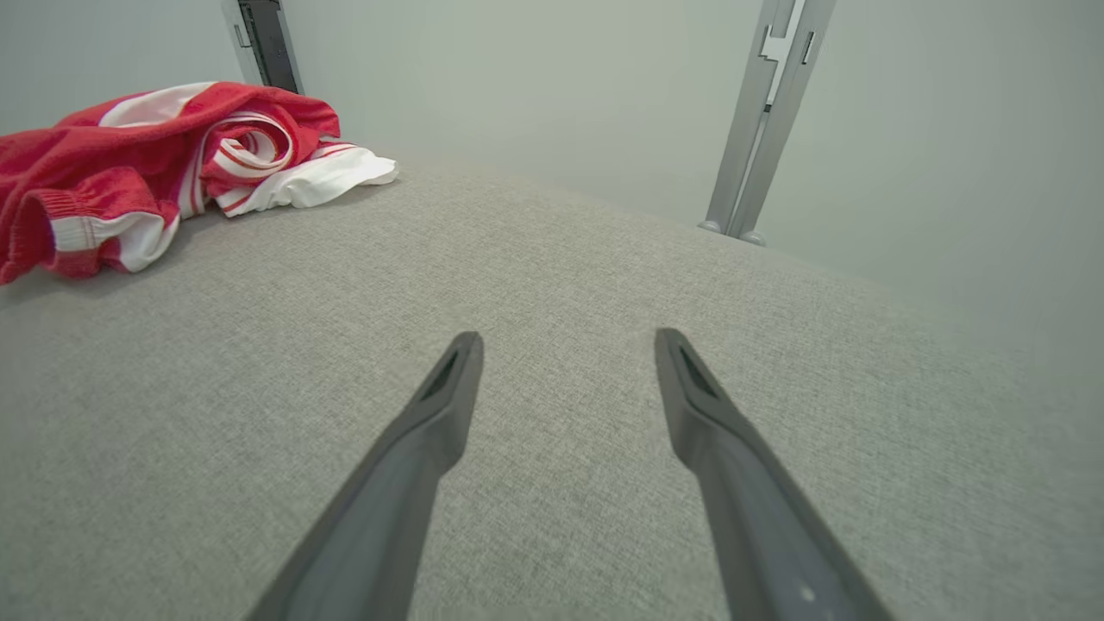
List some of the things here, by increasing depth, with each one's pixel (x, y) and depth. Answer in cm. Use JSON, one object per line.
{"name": "red and white clothing", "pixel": [113, 184], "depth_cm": 25.4}
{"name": "grey metal post", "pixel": [768, 101], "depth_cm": 54.8}

